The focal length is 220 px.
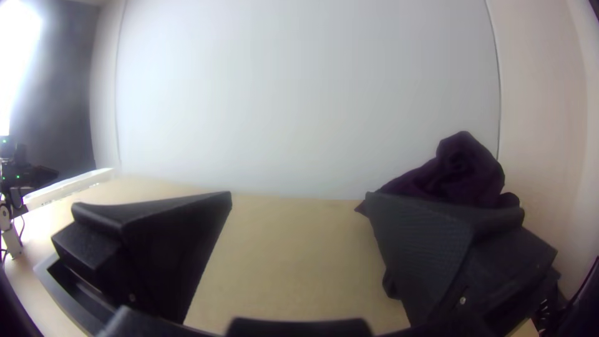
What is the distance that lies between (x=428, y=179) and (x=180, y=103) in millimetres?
872

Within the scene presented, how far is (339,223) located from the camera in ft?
1.41

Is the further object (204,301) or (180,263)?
(204,301)

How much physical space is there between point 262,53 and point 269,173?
0.40 meters

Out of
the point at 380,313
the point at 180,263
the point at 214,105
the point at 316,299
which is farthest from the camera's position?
the point at 214,105

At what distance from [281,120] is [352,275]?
0.51 meters

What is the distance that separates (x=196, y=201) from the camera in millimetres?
75

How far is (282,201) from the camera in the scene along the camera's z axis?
1.821 feet

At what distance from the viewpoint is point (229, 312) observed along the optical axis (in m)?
0.20

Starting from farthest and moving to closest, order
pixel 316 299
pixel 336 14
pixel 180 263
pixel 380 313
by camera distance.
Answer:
1. pixel 336 14
2. pixel 316 299
3. pixel 380 313
4. pixel 180 263

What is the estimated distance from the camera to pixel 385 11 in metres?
0.55

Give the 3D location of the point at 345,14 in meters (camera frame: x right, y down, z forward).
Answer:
(0.145, -0.406, 0.580)

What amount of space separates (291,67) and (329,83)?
129 millimetres

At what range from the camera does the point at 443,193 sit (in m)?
0.24

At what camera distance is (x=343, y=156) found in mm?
650

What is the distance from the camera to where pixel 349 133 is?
63.6 cm

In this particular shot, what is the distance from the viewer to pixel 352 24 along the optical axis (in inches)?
22.88

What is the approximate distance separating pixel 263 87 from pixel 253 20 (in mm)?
254

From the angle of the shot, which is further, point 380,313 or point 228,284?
point 228,284

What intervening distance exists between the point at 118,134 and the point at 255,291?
1.28 m

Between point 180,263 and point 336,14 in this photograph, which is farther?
point 336,14

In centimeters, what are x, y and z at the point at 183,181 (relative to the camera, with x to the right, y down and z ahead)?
(-50.2, 16.5, 81.9)

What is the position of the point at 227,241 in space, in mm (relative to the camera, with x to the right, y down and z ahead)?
(-140, 190, 367)
